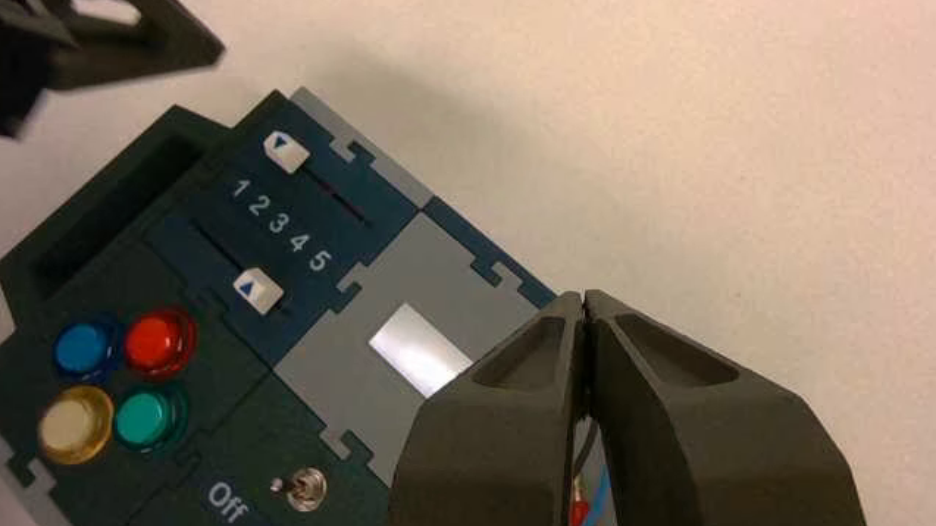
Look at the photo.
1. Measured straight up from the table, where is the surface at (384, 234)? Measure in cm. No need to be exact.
9
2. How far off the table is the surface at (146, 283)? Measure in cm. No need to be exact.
9
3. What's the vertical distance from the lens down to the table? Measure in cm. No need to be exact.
37
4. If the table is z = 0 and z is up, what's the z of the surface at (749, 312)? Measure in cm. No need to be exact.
0
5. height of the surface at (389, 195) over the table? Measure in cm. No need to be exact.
9
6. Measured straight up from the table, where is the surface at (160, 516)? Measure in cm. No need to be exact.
9
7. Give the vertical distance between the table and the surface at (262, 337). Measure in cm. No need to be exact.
9
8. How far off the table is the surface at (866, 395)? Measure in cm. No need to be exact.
0
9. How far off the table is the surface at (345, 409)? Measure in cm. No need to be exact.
9
